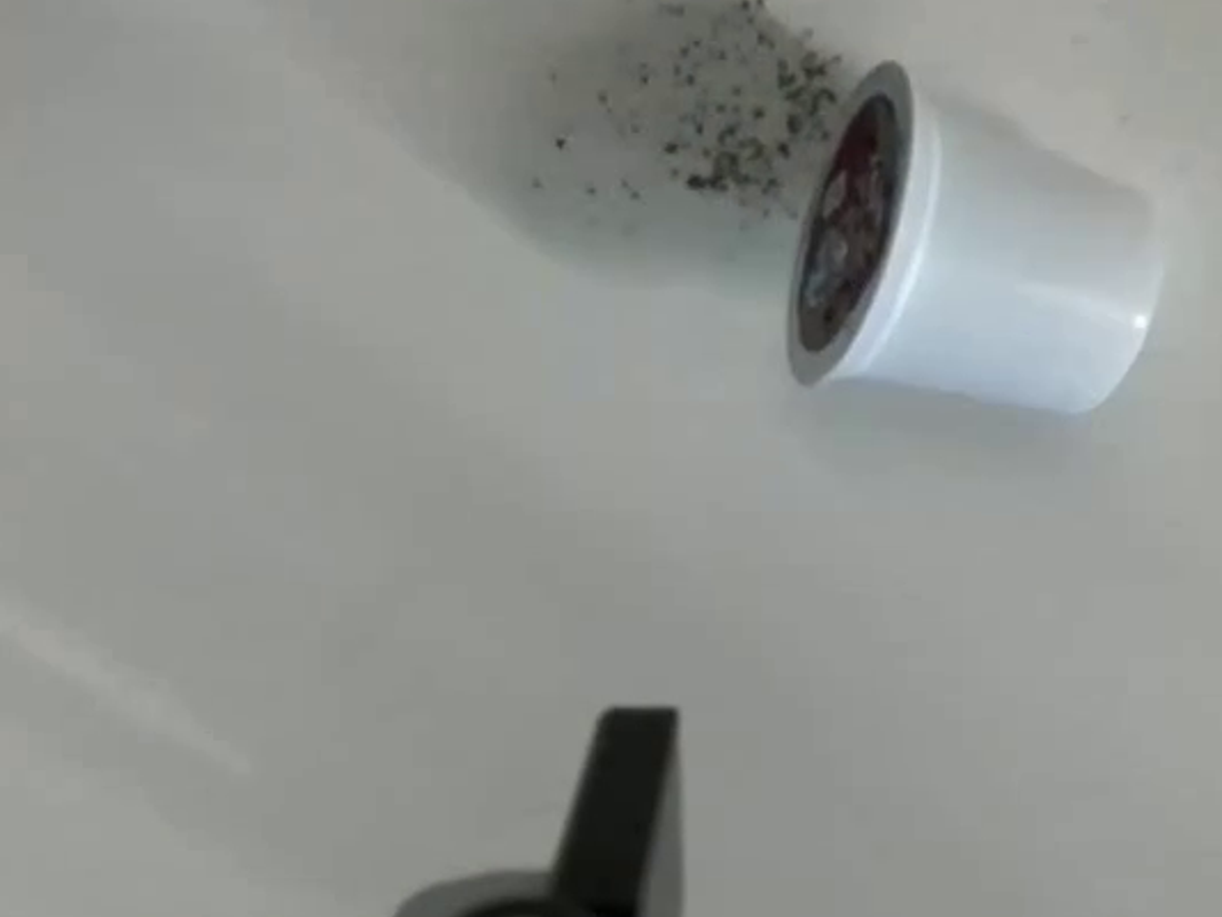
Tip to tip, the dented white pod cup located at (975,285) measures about 0.058 m.
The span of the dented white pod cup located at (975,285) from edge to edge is 0.040 m.
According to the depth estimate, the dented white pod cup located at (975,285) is 0.246 m from the camera.
